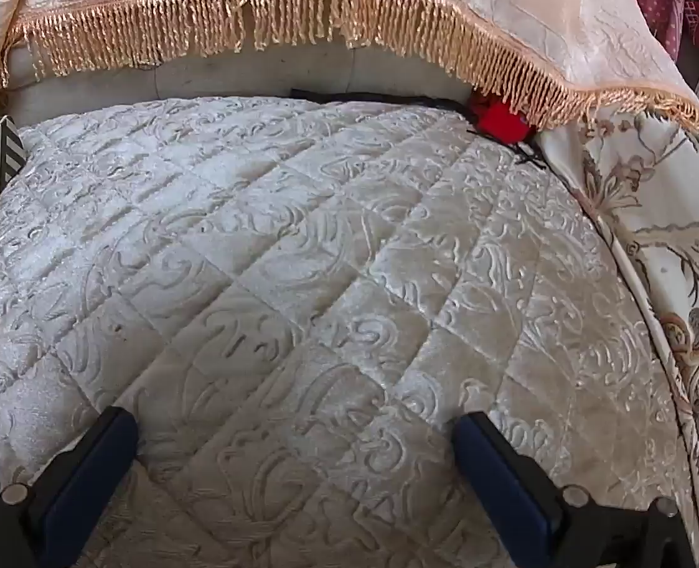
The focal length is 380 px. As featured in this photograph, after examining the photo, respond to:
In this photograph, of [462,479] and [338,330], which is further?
[338,330]

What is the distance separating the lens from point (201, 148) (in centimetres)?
19.1

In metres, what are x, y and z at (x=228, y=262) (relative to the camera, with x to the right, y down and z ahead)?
(-0.046, -0.008, 0.141)

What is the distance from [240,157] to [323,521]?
0.565ft

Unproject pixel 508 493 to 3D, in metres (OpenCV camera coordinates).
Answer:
(0.040, 0.048, 0.075)

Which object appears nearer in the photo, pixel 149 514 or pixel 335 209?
pixel 149 514

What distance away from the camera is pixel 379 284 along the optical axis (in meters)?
0.145

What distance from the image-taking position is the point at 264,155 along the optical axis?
192 millimetres

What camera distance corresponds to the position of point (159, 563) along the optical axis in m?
0.073

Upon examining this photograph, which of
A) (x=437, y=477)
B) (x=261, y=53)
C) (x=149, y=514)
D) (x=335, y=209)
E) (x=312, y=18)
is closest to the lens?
(x=149, y=514)

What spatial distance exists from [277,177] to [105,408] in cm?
13.0

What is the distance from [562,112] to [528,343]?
0.801 ft

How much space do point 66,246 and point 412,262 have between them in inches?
5.99

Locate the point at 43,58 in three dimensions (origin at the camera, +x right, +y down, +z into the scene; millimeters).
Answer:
(-205, -167, 167)

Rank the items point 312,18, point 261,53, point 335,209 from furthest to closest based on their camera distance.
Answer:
point 261,53, point 312,18, point 335,209

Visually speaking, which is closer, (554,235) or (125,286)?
(125,286)

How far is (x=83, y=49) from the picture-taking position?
0.174 metres

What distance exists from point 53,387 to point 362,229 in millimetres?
137

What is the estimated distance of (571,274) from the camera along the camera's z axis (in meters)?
0.183

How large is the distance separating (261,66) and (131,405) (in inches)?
9.45

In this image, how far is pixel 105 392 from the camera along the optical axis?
0.101 metres

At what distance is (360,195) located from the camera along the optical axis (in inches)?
7.03

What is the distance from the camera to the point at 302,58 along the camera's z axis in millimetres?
238
